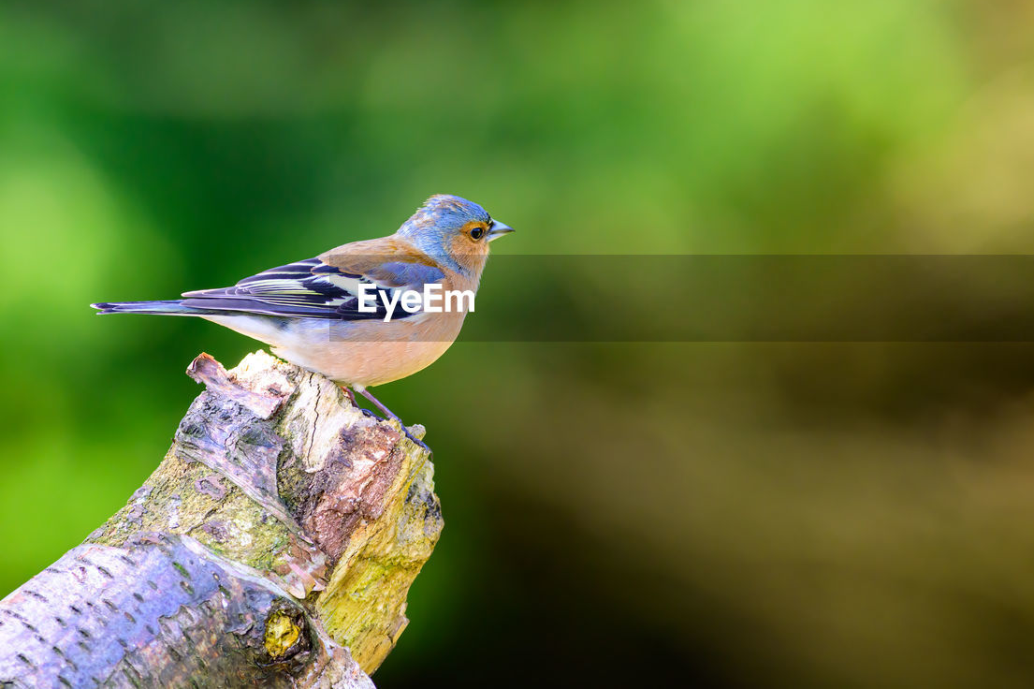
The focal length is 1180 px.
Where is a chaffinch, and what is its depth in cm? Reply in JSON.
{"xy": [358, 299], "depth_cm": 40.2}
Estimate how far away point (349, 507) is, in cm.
31.5
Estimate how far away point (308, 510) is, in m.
0.316
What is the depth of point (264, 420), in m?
0.327
